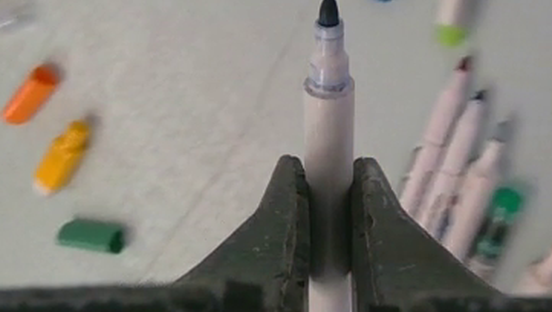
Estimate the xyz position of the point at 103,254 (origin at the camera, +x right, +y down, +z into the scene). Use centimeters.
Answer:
(-8.2, 4.7, 33.2)

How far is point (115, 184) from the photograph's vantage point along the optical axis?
12.42 inches

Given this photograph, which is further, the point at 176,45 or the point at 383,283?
the point at 176,45

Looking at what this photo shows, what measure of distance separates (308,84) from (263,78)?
16.0 cm

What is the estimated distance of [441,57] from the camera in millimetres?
238

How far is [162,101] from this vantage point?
0.958 ft

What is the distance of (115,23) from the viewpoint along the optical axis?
29.0 cm

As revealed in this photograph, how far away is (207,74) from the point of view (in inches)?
10.99

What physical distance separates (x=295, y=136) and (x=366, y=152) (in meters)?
0.030

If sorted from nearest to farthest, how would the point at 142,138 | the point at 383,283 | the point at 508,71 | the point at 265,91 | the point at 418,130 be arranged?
the point at 383,283
the point at 508,71
the point at 418,130
the point at 265,91
the point at 142,138

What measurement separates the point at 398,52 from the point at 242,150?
0.081 metres

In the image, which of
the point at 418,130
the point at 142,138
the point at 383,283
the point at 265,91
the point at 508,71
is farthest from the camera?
the point at 142,138

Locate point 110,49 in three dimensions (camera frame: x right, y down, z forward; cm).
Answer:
(-7.2, -4.7, 29.4)

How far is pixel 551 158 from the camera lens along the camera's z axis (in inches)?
9.17

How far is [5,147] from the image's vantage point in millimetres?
336

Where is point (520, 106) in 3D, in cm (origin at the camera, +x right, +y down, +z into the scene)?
(8.9, -1.8, 23.1)

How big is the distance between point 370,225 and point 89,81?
23.1cm

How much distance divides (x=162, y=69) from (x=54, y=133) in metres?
0.070

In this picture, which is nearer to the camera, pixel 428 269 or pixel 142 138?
pixel 428 269

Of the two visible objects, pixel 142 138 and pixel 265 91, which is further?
pixel 142 138

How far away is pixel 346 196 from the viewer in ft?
0.402

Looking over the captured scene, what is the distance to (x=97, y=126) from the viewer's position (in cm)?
31.0

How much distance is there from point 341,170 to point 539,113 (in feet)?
0.460
